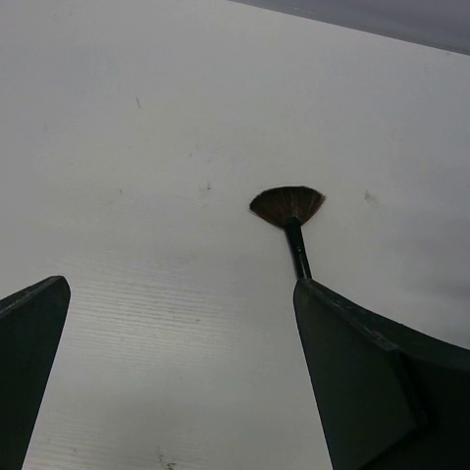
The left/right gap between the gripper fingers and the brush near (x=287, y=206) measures 4.1 inches right.
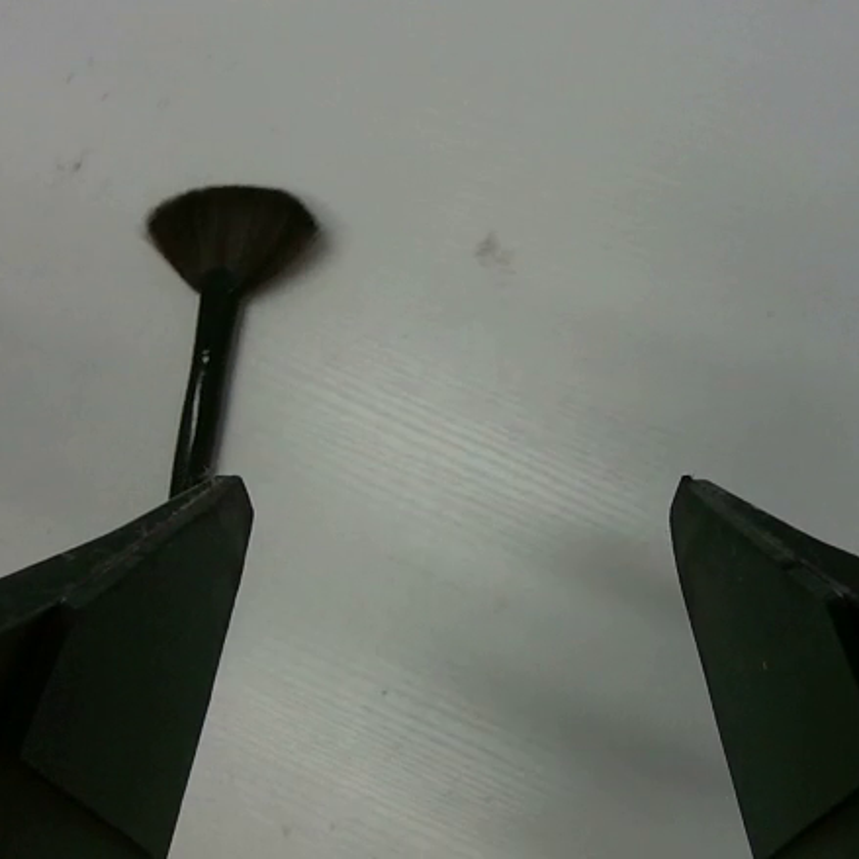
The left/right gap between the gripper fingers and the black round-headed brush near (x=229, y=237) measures 3.6 inches left.
